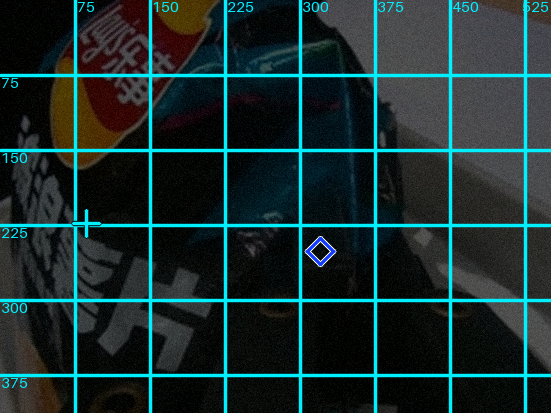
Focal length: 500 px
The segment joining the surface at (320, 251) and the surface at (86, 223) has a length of 5.2cm.
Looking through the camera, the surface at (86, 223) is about 10.5cm away.
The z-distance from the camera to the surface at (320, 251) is 8.3cm.
